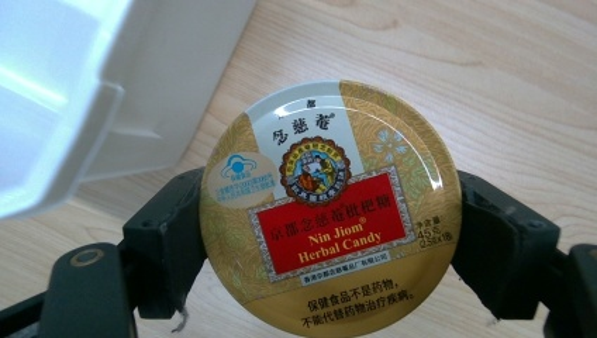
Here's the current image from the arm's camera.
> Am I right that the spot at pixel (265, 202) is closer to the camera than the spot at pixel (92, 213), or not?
yep
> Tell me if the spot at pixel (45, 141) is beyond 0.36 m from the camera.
nope
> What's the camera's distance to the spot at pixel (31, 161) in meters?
0.210 m
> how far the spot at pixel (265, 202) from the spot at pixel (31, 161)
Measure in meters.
0.222 m
